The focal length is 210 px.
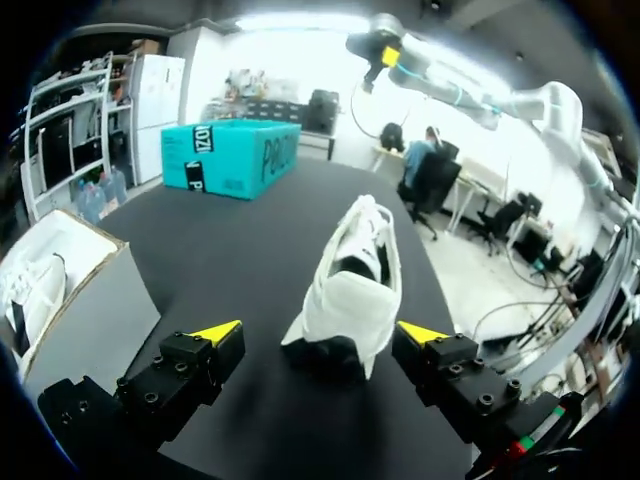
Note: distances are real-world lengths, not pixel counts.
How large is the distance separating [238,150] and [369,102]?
296.4 centimetres

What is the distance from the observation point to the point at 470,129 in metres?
2.380

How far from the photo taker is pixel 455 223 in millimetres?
2665

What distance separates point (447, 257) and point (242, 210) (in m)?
2.248

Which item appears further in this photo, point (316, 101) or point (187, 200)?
point (316, 101)

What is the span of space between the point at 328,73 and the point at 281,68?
0.724 m

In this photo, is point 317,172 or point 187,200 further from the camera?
point 317,172

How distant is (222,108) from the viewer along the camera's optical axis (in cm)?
257.4

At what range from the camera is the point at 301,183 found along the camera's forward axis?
0.601m

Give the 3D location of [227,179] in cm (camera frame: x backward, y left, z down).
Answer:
(-41.5, 20.7, -14.6)

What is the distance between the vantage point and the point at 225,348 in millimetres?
83

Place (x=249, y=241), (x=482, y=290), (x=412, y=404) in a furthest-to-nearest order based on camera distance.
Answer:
(x=482, y=290), (x=249, y=241), (x=412, y=404)

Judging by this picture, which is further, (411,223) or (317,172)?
(317,172)

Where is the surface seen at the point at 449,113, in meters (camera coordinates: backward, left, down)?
(-2.343, -1.976, -2.054)

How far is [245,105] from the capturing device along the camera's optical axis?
253.3 centimetres

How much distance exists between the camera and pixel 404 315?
0.259 meters

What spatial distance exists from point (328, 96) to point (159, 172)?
264.1 centimetres

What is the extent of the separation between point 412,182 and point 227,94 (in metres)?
3.160

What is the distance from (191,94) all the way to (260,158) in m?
3.217

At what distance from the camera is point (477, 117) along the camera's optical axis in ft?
1.551

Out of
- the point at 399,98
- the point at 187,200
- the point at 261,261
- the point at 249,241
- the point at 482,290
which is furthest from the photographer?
the point at 399,98

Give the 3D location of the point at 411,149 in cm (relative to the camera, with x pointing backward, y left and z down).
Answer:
(-204.4, -100.8, -108.6)

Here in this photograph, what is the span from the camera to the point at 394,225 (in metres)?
0.488
